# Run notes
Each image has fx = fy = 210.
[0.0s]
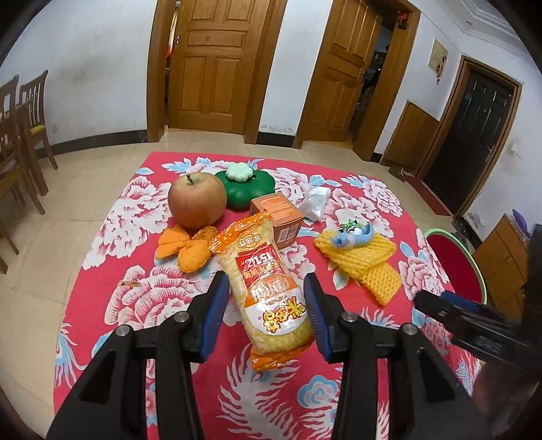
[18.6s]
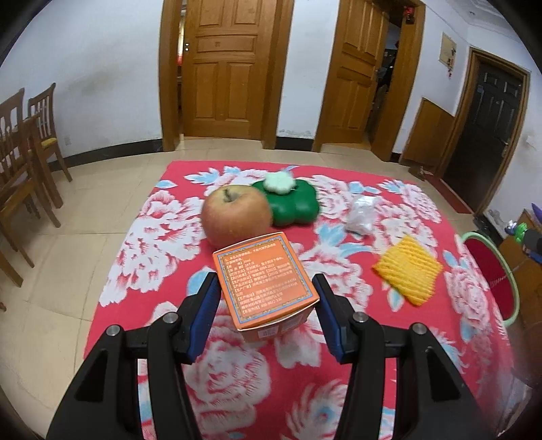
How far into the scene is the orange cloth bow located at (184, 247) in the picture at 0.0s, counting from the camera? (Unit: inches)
Roughly 7.9 inches from the viewpoint.
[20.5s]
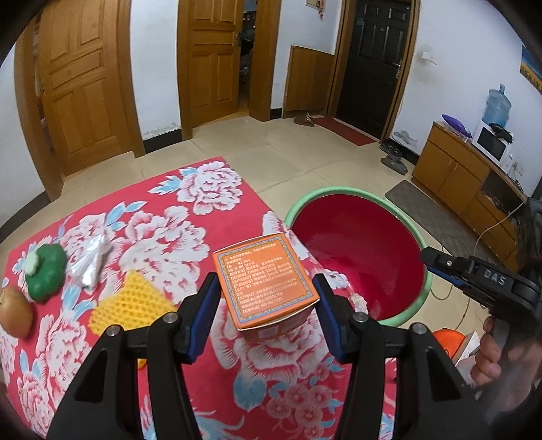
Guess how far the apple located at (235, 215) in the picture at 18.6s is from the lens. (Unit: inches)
I'd say 7.0 inches.
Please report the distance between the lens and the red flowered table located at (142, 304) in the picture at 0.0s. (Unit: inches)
Maybe 6.4 inches.
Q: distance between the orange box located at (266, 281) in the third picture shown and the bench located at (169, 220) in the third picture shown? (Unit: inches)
They're about 8.4 inches apart.
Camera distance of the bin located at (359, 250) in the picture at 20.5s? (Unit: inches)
Roughly 17.1 inches from the viewpoint.
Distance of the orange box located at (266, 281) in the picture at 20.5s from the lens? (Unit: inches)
About 4.0 inches.
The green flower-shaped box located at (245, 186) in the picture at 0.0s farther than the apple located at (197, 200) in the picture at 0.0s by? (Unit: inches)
Around 3.0 inches deeper.
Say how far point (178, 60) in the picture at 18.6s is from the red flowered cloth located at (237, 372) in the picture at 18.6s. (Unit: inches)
Around 80.0 inches, point to point.
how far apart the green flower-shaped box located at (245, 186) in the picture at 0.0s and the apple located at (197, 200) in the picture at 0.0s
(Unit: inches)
My estimate is 3.6 inches.
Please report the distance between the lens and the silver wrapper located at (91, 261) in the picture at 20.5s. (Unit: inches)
Its depth is about 7.0 inches.
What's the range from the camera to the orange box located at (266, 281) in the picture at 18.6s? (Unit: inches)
I'd say 4.1 inches.
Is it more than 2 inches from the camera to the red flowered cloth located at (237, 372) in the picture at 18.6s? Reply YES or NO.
YES.
